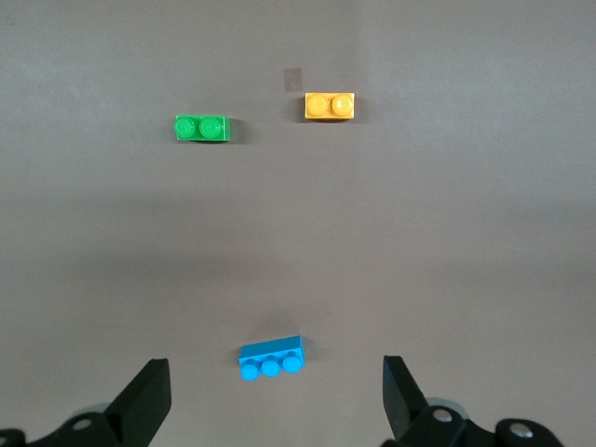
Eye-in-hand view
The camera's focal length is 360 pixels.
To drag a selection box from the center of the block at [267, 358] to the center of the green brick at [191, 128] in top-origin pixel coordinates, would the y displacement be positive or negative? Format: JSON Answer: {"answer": "negative"}
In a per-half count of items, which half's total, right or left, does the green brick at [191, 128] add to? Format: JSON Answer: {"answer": "left"}
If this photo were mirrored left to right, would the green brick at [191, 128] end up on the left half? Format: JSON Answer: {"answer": "no"}
